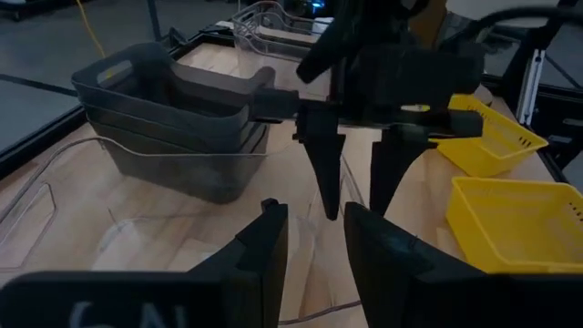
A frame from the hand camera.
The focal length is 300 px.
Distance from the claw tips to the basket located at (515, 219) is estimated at 0.386 m.
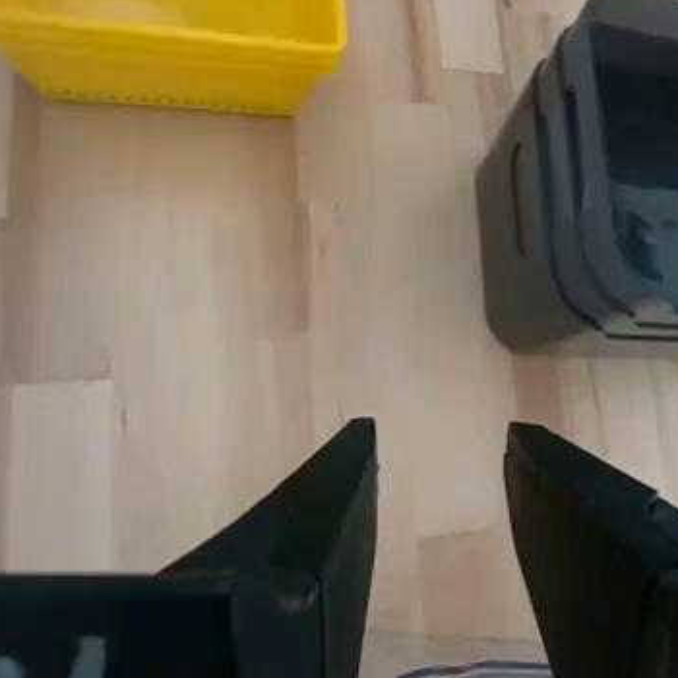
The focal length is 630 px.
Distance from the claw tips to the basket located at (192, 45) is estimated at 0.227 m.
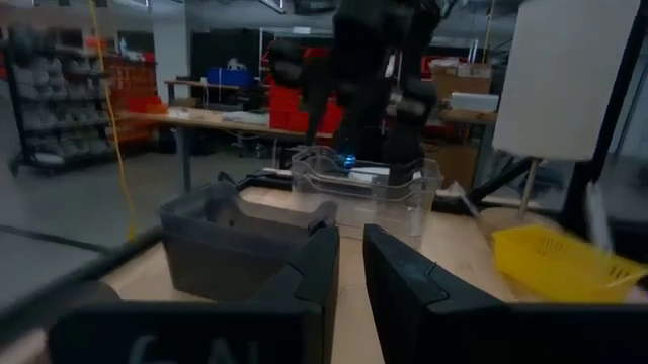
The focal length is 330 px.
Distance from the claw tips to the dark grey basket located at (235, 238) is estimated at 0.215 m.
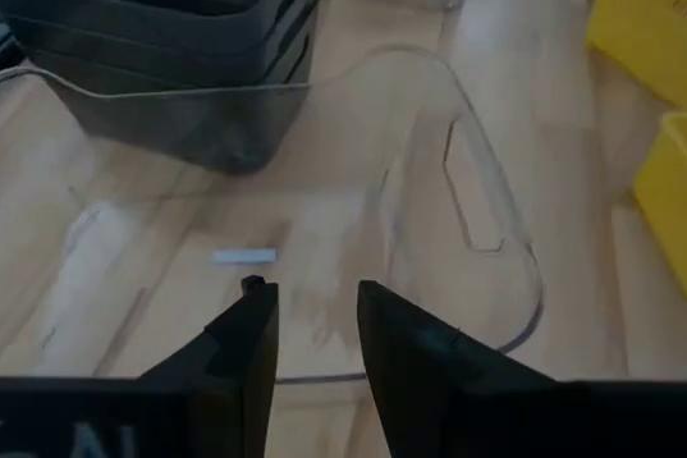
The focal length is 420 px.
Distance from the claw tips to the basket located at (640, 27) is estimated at 0.423 m.
